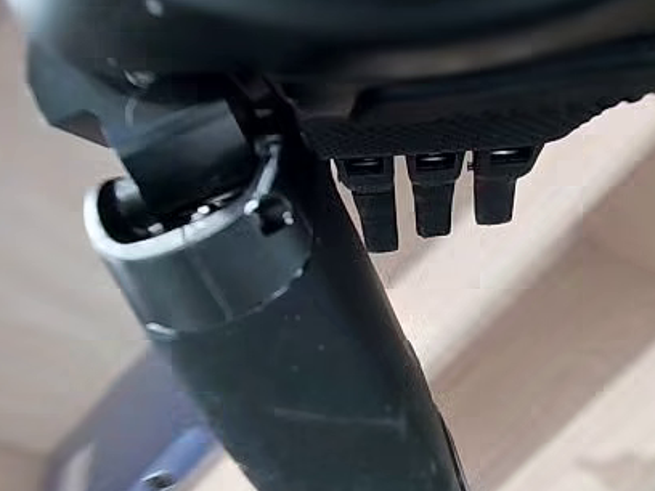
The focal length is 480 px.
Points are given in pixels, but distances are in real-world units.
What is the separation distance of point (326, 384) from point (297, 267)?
19 millimetres

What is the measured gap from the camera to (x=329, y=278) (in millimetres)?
63

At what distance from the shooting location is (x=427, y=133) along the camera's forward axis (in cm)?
6.3

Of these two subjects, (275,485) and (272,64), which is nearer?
(272,64)

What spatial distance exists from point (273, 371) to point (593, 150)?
0.864 ft

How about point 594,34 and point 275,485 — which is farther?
point 275,485

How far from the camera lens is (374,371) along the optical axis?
70 mm

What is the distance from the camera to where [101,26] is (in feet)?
0.158

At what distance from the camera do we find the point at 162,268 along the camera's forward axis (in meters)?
0.058

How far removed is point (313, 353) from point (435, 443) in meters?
0.035

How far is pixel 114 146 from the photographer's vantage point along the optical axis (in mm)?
57

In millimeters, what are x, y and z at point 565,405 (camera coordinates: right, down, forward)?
(282, 189, 533)

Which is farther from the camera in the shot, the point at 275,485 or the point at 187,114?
the point at 275,485

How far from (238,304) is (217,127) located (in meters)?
0.021

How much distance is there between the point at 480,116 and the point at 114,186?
0.150 ft

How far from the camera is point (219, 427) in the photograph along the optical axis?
0.071 m

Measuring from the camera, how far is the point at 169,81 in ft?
0.179

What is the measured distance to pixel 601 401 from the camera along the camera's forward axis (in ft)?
1.664

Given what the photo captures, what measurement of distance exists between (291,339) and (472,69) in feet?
0.127

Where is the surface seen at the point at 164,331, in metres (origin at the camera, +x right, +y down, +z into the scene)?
(-0.020, 0.011, 0.063)

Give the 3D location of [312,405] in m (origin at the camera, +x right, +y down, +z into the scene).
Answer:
(-0.002, 0.023, 0.069)
